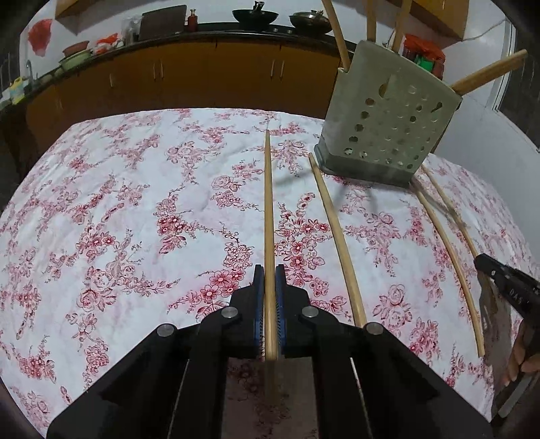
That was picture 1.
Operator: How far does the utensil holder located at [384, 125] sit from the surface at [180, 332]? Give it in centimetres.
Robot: Approximately 22.0 cm.
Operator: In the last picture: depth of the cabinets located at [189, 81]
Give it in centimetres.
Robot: I'd estimate 104.0 cm.
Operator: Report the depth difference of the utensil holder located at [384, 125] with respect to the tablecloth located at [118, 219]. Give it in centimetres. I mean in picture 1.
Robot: by 2.5 cm
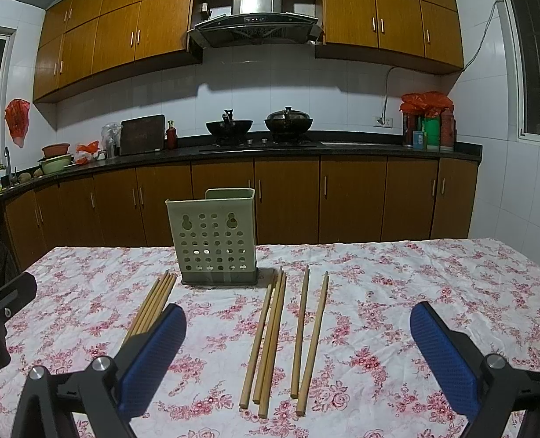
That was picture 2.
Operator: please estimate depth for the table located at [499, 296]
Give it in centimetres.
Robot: I'd estimate 31.6 cm.
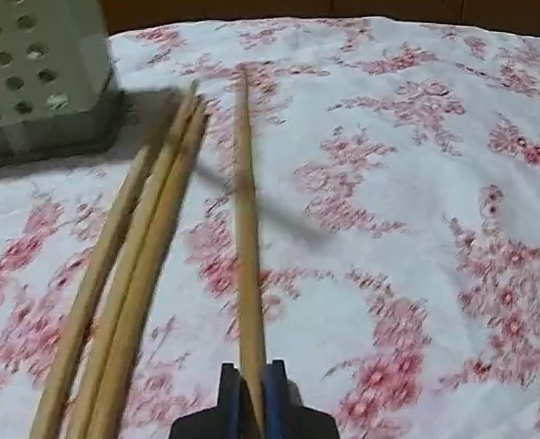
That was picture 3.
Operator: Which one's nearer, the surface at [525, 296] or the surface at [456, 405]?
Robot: Pretty sure it's the surface at [456, 405].
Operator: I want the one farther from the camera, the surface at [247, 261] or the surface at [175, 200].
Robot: The surface at [175, 200] is farther.
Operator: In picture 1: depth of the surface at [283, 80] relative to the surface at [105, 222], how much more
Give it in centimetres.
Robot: I'd say 95.0 cm.
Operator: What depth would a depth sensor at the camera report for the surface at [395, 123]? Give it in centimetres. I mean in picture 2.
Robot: That's 195.0 cm.
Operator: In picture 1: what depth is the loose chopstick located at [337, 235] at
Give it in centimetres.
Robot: It's 16.0 cm away.
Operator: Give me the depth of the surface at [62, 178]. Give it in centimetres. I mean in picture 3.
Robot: Roughly 20.1 cm from the viewpoint.
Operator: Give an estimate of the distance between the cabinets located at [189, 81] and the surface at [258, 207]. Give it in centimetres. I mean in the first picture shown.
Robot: They're about 132.5 cm apart.
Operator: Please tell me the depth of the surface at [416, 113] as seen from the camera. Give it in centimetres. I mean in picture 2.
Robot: About 177.4 cm from the camera.
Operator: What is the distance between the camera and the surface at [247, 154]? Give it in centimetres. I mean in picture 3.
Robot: Around 20.5 cm.
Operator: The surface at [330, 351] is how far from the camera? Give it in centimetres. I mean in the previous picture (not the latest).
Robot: Depth: 27.6 cm.
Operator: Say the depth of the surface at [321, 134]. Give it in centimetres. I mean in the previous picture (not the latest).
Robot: Estimated at 199.8 cm.
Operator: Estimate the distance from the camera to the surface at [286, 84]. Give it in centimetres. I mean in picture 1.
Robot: It's about 110.7 cm away.
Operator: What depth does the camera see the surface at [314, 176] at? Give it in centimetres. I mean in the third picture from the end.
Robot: Roughly 20.6 cm.
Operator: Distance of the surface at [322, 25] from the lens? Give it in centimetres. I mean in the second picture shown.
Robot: Somewhere near 144.4 cm.
